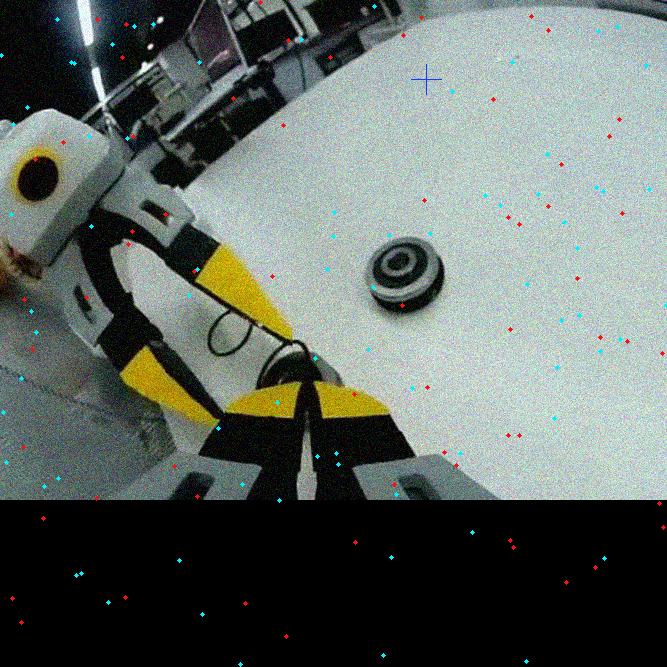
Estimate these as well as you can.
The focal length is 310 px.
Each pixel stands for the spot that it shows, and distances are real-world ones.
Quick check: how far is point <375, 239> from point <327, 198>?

85 millimetres

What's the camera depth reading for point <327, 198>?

280 millimetres

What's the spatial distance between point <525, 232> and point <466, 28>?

684 millimetres

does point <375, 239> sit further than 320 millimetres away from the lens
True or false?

false

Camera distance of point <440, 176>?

230 millimetres

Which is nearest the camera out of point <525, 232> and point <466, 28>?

point <525, 232>

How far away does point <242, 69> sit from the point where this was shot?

595 millimetres

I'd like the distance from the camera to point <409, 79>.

416 millimetres

